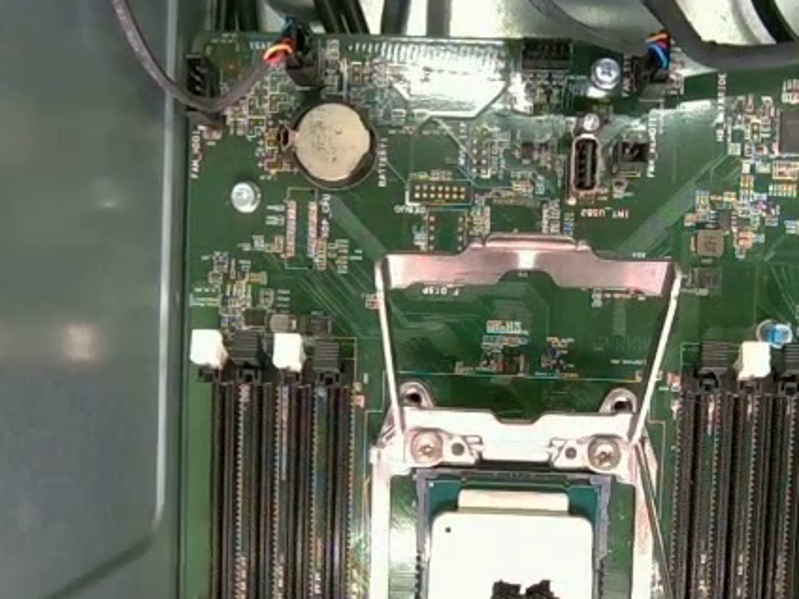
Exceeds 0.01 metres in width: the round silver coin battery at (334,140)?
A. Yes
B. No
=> A
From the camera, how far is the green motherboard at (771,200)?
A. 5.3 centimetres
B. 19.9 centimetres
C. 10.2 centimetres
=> B
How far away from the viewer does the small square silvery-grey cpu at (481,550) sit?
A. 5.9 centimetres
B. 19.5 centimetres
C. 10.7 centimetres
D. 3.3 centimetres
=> B
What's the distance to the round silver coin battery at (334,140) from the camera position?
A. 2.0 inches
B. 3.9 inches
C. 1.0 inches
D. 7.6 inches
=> D
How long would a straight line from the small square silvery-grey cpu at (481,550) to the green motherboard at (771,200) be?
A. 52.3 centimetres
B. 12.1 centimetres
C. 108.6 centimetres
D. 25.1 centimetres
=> B
